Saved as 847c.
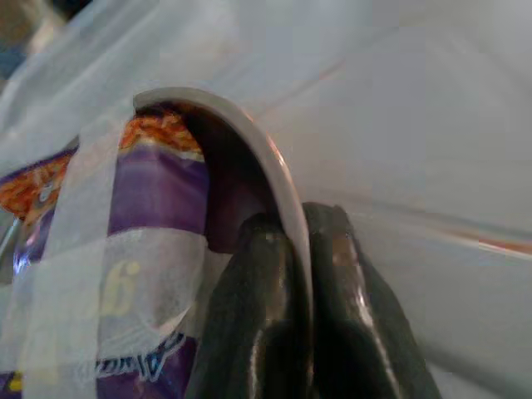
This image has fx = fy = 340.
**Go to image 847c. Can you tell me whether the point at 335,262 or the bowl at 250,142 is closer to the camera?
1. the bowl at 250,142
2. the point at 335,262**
2. the point at 335,262

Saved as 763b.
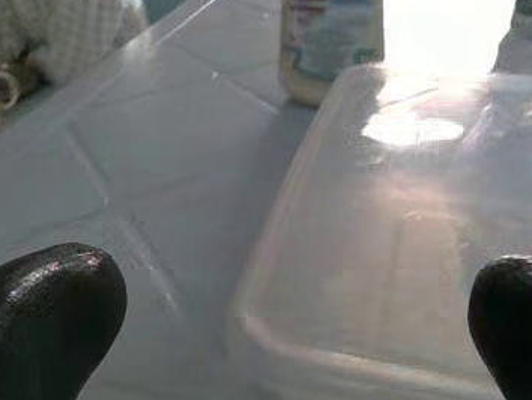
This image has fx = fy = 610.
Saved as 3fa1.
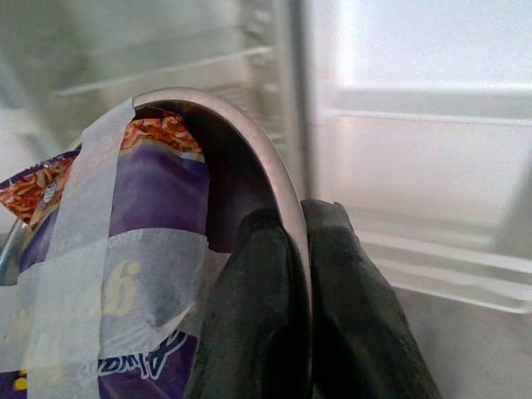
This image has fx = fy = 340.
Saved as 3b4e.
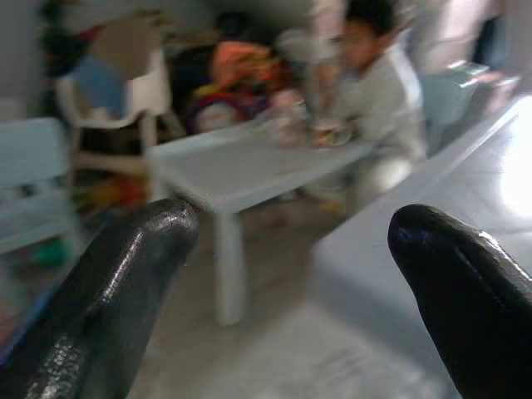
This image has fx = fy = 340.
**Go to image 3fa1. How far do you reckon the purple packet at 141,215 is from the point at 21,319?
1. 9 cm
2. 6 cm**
2. 6 cm

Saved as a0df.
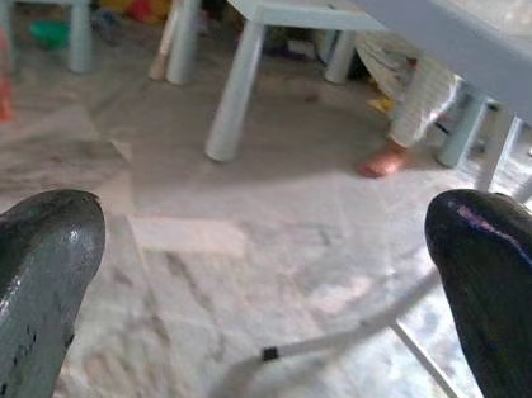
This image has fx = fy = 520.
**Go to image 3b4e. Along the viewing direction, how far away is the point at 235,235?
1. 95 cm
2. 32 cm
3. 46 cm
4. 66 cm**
1. 95 cm

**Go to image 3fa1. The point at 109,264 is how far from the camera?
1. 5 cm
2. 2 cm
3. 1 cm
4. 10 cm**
4. 10 cm

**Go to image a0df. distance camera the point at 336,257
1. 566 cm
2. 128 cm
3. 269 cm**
2. 128 cm

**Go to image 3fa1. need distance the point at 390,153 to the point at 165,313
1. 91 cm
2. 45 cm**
2. 45 cm

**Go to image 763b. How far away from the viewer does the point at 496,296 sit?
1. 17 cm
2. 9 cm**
2. 9 cm

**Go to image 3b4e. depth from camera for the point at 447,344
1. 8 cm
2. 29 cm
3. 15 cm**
1. 8 cm

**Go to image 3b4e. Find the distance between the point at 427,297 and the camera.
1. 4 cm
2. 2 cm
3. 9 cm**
3. 9 cm

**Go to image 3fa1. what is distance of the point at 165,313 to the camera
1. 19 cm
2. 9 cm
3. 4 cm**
2. 9 cm

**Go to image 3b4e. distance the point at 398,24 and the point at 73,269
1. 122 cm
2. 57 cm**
1. 122 cm

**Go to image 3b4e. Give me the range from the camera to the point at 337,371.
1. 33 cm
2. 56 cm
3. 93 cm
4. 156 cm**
3. 93 cm

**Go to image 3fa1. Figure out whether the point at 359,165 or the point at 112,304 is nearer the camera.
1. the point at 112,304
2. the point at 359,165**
1. the point at 112,304

